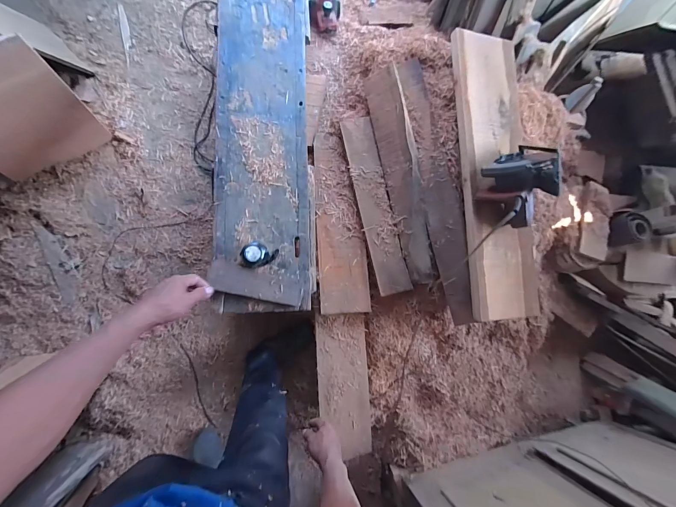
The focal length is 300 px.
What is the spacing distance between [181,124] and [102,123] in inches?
11.60

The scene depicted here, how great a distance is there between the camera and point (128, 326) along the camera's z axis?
16.41 inches

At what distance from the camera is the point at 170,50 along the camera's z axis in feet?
4.510

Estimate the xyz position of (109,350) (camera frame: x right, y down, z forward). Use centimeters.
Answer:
(-30.3, 12.8, 39.6)

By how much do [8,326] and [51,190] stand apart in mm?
555

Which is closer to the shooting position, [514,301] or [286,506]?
[286,506]

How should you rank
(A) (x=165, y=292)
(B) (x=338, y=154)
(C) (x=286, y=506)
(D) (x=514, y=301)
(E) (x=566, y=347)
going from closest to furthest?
(A) (x=165, y=292) < (C) (x=286, y=506) < (D) (x=514, y=301) < (B) (x=338, y=154) < (E) (x=566, y=347)

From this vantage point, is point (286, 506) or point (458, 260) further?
point (458, 260)

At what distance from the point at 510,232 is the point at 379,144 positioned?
0.564 m

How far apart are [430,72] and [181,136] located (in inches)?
43.05

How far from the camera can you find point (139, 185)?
49.94 inches

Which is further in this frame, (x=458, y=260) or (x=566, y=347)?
(x=566, y=347)

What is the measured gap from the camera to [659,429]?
1256 millimetres

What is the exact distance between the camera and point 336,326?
3.585ft

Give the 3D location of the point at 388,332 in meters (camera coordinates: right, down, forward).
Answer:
(0.191, 0.297, 1.126)

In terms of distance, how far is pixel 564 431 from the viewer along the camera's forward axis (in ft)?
4.212

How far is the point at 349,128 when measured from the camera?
1.135 metres

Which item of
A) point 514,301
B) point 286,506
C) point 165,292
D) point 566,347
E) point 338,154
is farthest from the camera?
point 566,347

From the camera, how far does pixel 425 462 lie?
1120 millimetres

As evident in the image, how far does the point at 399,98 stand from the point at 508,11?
0.656 metres

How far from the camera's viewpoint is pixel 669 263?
5.070ft

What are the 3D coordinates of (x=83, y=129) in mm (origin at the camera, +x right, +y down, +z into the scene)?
(-1010, -490, 1183)

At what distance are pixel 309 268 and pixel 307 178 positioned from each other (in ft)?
0.872
